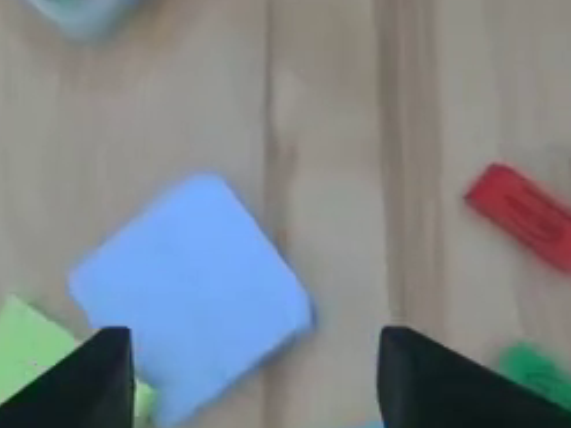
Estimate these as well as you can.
1. What is the true 3D distance from the point at x=507, y=322 to the point at x=456, y=82, in inches?
3.9
2. quick q: the point at x=507, y=322 under 8 inches from the cam? Answer yes or no.
no
3. What is the distance between the camera and the point at x=555, y=355, in inches?
11.1
4. Estimate the distance between the camera and the point at x=315, y=234. Give it in inches.
11.8
5. Compute the depth of the point at x=52, y=153 in camera coordinates. Give it in inches.
12.5
